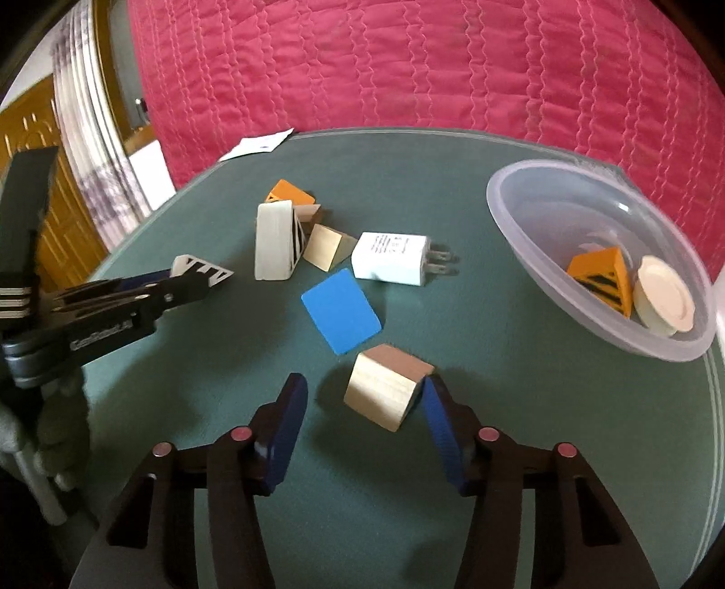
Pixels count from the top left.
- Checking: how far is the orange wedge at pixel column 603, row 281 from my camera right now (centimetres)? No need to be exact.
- 12 cm
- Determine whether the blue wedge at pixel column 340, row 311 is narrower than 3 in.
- yes
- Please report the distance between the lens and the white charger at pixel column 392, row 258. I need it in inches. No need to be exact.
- 6 in
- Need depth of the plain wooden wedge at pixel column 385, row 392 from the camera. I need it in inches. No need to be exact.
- 5 in
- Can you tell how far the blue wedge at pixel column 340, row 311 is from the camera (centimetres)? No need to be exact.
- 15 cm
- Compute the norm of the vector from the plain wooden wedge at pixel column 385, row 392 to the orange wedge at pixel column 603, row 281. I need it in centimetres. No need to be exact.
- 15 cm
